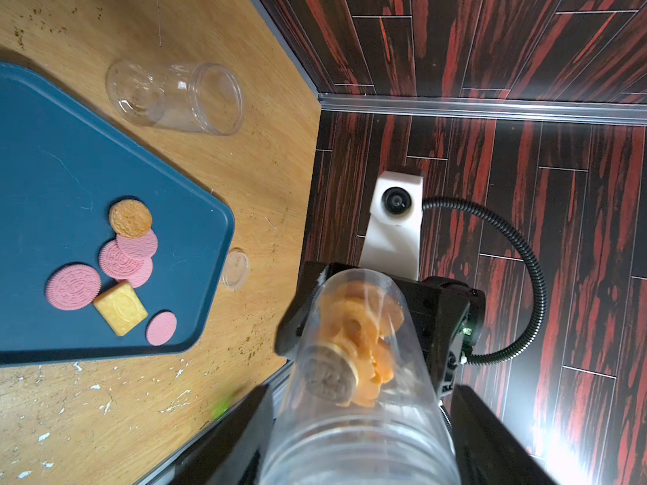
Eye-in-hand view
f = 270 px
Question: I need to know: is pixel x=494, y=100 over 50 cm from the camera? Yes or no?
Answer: Yes.

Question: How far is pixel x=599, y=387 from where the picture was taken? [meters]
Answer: 0.560 m, roughly.

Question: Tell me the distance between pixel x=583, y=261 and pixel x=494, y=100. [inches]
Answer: 17.1 in or so.

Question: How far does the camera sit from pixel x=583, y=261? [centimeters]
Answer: It's about 58.7 cm away.

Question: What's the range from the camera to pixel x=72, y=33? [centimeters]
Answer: 28.4 cm, roughly.

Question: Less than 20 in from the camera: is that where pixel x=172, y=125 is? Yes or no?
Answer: Yes.

